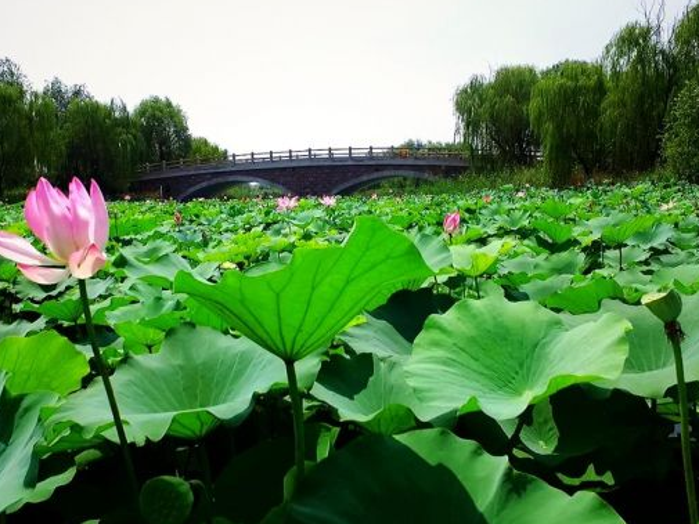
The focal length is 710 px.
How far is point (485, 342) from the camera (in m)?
1.30
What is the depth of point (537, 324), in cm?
130.0
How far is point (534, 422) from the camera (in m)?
1.28
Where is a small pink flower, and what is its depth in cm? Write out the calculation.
Pixel: (58, 234)
Endpoints: (3, 256), (107, 209)
Span in pixels = sqrt((107 - 3)^2 + (256 - 209)^2) = 114 px
Physical span ≈ 20.0 cm
Depth = focal length * physical span / span in pixels = 710 * 20.0 / 114 = 124.6 cm
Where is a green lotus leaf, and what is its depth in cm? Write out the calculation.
Pixel: (313, 289)
Endpoints: (219, 314), (421, 256)
Span in pixels = sqrt((421 - 219)^2 + (314 - 256)^2) = 210 px
Physical span ≈ 35.6 cm
Depth = focal length * physical span / span in pixels = 710 * 35.6 / 210 = 120.4 cm
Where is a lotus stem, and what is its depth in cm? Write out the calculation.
Pixel: (107, 387)
Endpoints: (79, 279), (134, 498)
Span in pixels = sqrt((134 - 79)^2 + (498 - 279)^2) = 226 px
Physical span ≈ 38.6 cm
Depth = focal length * physical span / span in pixels = 710 * 38.6 / 226 = 121.3 cm
